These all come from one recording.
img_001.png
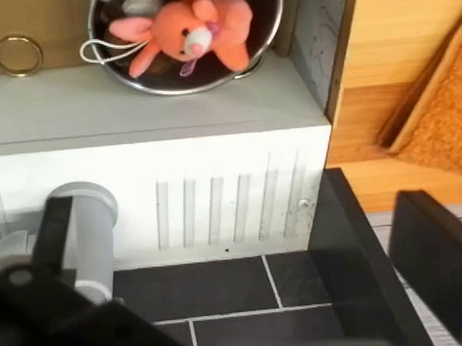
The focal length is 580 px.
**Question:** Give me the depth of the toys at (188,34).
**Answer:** 35.1 cm.

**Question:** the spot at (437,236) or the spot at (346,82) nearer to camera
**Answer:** The spot at (437,236).

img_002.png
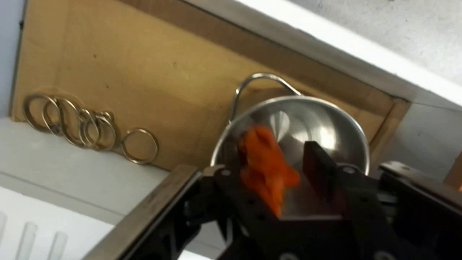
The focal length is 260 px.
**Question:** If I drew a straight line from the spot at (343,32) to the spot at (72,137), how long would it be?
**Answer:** 23.0 cm.

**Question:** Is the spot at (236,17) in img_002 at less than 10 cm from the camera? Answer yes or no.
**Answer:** No.

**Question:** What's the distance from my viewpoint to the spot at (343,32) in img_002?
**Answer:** 15.4 cm.

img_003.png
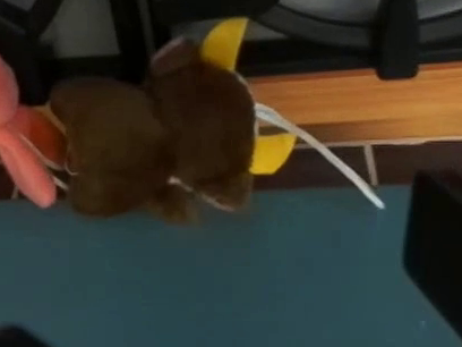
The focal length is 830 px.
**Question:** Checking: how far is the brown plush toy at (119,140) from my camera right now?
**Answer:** 24.5 cm.

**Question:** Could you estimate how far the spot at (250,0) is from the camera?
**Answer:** 23.4 cm.

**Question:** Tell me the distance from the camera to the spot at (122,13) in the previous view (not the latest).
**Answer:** 21.3 cm.

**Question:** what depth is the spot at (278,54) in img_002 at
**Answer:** 22.4 cm.

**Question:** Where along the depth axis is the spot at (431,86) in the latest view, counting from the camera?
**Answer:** 28.9 cm.

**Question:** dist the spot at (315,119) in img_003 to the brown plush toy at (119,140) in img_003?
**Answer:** 7.9 cm.

